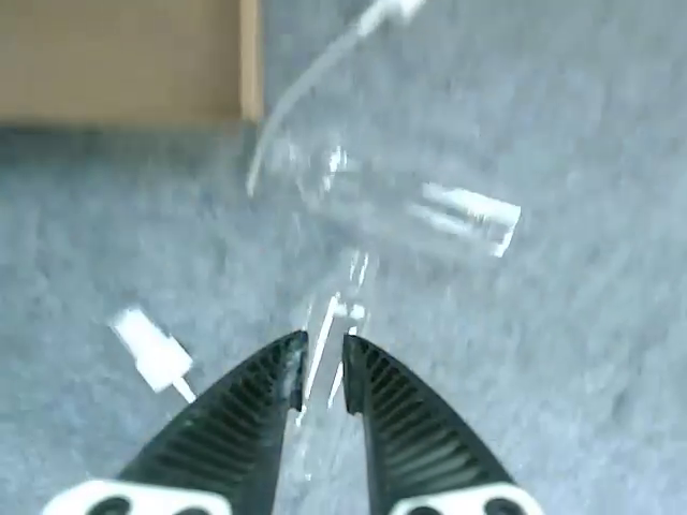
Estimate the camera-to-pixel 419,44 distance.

9.1 in

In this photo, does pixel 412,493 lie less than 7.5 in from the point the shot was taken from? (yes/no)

yes

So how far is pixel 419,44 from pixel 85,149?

6.7 in

